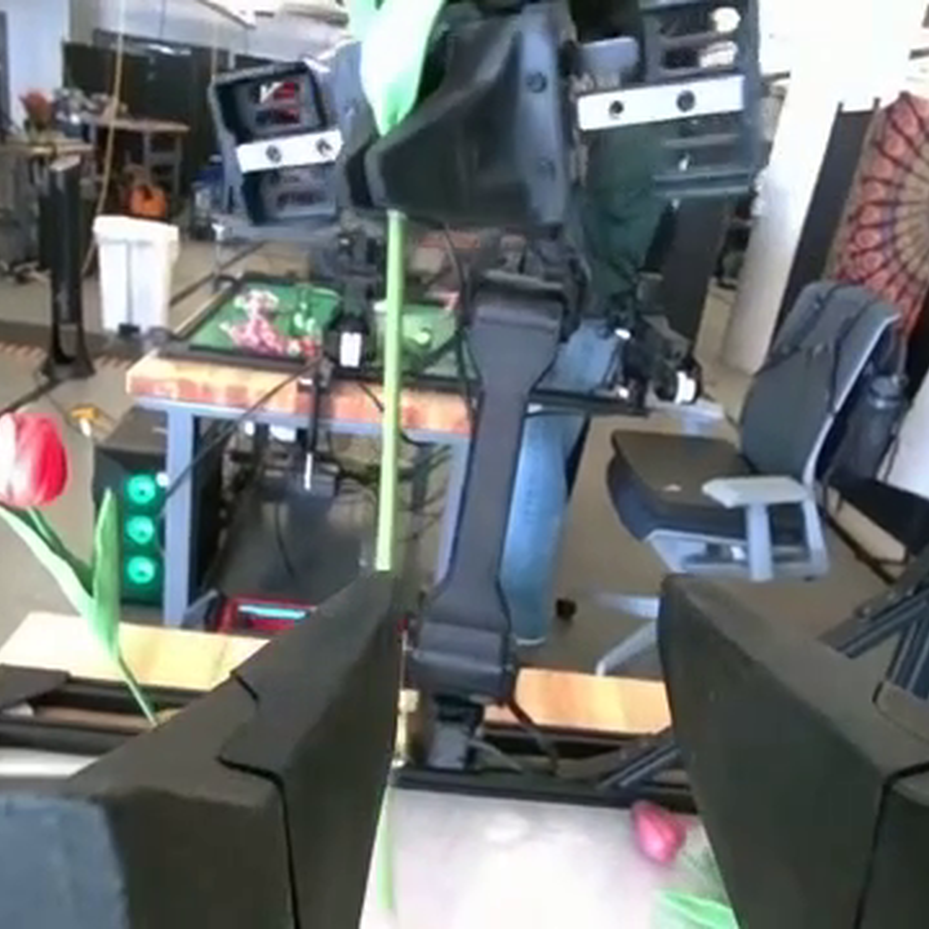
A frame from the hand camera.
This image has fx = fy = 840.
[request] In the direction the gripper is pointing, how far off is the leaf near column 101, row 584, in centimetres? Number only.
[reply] 30.7
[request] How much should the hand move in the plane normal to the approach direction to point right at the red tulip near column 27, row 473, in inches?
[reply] left: 8.8, down: 3.3
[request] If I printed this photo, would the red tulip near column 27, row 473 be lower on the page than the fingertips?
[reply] no
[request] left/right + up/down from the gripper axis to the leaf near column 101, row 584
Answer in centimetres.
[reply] left: 20.8, down: 15.7
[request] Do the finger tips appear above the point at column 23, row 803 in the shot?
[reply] yes
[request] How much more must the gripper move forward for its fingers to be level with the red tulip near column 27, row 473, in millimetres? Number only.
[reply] 283
